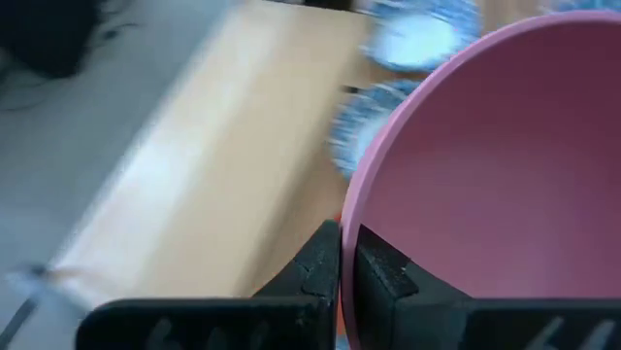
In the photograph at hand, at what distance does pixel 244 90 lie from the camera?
0.361 m

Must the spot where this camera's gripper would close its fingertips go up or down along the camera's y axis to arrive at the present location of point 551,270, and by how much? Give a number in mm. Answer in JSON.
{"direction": "down", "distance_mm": 23}

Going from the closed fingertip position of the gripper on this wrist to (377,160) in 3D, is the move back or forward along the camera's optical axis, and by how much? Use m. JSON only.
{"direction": "back", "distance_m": 0.022}

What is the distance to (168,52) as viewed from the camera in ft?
6.377

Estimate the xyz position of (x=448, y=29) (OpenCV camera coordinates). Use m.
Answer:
(0.223, -0.244, 0.514)

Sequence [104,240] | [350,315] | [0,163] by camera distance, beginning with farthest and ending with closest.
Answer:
[0,163]
[104,240]
[350,315]

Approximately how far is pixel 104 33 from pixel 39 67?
45.5 cm

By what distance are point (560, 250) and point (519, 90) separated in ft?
0.259

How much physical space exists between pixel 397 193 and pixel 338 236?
4.0 cm

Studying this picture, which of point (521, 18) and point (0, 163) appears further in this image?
point (0, 163)

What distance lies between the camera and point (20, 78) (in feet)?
6.976

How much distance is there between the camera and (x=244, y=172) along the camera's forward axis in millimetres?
320

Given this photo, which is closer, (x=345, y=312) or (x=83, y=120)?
(x=345, y=312)

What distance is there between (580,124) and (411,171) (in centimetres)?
7.5

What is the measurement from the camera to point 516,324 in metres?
0.035

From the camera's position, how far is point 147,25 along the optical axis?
209.3 centimetres

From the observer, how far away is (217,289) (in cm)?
27.7

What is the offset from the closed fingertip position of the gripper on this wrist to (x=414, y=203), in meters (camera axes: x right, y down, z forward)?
(0.030, -0.009, 0.015)

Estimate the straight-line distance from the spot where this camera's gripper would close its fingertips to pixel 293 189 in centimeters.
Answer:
19.5

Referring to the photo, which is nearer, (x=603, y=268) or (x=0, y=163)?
(x=603, y=268)

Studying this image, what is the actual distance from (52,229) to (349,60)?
186.2 centimetres

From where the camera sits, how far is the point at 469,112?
11.8 cm

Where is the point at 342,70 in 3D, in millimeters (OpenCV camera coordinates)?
(32, -119, 347)

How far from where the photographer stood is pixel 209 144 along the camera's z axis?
1.122 ft

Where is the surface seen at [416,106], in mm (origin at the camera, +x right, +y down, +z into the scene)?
(30, -21, 90)

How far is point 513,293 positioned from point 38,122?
2545 mm

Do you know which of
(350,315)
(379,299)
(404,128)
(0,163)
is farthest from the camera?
(0,163)
